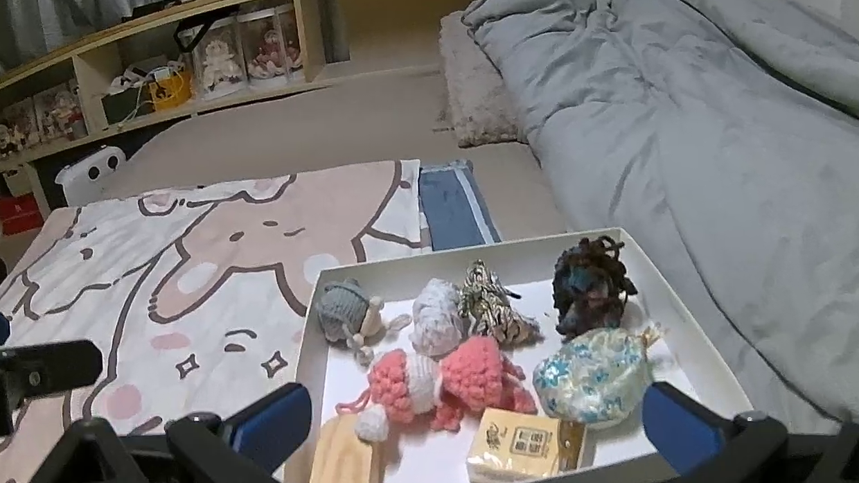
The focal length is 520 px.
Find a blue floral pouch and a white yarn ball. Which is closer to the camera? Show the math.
Blue floral pouch: at (583, 378), depth: about 37.3 cm
White yarn ball: at (436, 323), depth: about 42.8 cm
Depths: 37.3 < 42.8
Closer to the camera: blue floral pouch
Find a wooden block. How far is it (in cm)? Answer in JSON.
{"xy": [343, 468], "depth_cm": 32.8}
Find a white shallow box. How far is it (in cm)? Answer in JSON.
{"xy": [700, 326], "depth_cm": 40.4}
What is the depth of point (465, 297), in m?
0.460
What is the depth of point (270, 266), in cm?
59.1
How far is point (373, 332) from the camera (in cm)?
46.6
